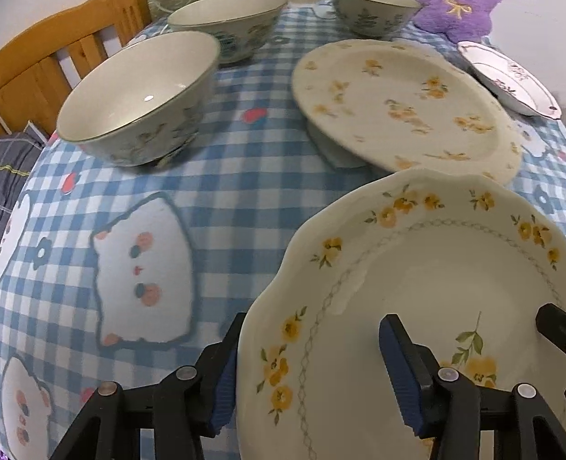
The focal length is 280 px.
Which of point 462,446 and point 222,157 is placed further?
point 222,157

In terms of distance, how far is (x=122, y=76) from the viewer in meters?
0.180

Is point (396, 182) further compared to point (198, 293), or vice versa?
point (198, 293)

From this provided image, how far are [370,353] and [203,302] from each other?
0.310 feet

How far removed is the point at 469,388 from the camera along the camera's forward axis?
0.192 ft

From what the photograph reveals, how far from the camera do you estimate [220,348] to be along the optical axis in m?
0.091

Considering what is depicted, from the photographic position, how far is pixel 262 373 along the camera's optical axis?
92 millimetres

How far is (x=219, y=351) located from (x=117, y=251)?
0.126 m

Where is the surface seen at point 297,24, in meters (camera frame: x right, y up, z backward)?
(0.011, 0.301, -0.332)

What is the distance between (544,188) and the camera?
186 mm

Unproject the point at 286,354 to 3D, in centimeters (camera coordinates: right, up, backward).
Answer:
(0.0, -4.8, -10.1)

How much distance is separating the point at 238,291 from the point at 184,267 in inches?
1.48

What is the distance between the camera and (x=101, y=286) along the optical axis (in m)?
0.159

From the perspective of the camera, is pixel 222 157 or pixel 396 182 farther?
pixel 222 157

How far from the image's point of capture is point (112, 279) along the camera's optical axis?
0.161 metres

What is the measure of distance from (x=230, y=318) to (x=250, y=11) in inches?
12.87

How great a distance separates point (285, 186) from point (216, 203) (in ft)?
0.156

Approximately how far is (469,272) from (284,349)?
0.354ft

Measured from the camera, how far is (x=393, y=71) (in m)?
0.240

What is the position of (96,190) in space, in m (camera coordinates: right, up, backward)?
(-0.156, 0.035, -0.196)

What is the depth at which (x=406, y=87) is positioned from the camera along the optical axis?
0.237 m

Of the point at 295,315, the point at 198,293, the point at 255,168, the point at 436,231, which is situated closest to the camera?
the point at 295,315

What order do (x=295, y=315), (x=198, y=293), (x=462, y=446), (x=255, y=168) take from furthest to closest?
(x=255, y=168) > (x=198, y=293) > (x=295, y=315) > (x=462, y=446)
